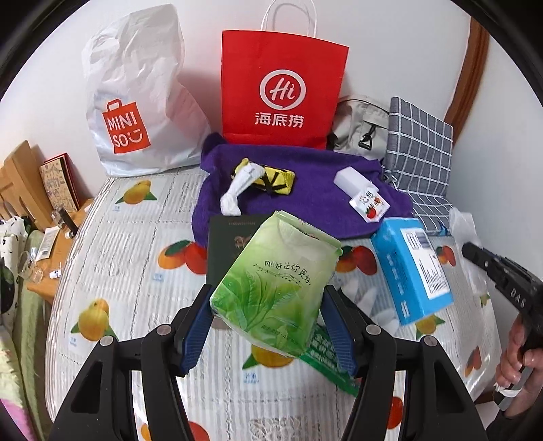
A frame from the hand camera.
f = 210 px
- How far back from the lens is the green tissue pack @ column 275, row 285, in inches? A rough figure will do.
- 4 in
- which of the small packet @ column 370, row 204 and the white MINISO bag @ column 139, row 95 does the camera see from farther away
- the small packet
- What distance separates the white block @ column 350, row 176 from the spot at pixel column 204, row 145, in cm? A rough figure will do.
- 29 cm
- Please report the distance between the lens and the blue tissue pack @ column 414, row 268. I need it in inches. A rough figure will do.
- 9 in
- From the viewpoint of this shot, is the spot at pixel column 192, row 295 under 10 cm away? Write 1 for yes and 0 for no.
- 0
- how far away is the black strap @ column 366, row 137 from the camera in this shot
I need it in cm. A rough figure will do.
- 40 cm
